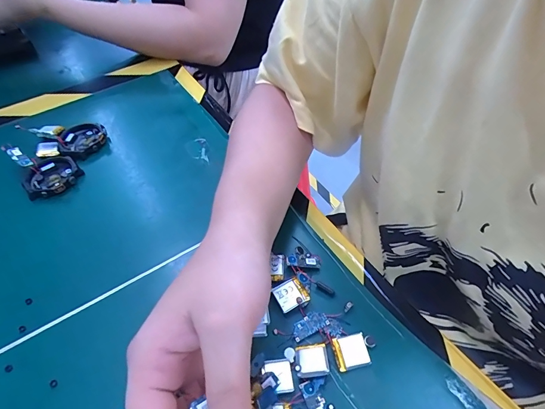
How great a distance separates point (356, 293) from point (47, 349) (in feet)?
0.774

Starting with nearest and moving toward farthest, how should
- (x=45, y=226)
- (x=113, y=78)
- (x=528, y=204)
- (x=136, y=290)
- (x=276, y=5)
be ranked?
(x=528, y=204) → (x=136, y=290) → (x=45, y=226) → (x=113, y=78) → (x=276, y=5)

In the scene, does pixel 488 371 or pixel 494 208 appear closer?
pixel 494 208

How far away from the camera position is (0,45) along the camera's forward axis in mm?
517

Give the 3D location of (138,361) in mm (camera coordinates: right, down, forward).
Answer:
(-63, 73, 156)

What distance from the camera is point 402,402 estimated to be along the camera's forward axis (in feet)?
0.721

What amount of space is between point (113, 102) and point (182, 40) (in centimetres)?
12.8

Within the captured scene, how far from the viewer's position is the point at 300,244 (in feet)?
0.957

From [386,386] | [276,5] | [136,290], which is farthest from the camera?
[276,5]

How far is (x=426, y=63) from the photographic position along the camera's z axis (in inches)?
8.22

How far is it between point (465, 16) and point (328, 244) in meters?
0.185

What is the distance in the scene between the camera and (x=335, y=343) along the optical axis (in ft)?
0.778

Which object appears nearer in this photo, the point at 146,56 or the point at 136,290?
the point at 136,290

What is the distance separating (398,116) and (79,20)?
520 millimetres

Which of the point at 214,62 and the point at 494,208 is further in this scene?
the point at 214,62

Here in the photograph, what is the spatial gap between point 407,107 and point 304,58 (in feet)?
0.325

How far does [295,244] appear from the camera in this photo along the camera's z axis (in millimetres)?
291

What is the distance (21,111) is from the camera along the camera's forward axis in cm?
45.1

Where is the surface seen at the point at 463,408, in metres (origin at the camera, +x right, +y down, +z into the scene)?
(0.123, 0.132, 0.215)

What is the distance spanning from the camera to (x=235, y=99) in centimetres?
69.4

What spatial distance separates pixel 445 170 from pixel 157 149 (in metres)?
0.293

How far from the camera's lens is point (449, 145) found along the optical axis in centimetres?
21.9

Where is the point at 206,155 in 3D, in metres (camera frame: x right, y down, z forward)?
(-0.073, -0.054, 0.370)
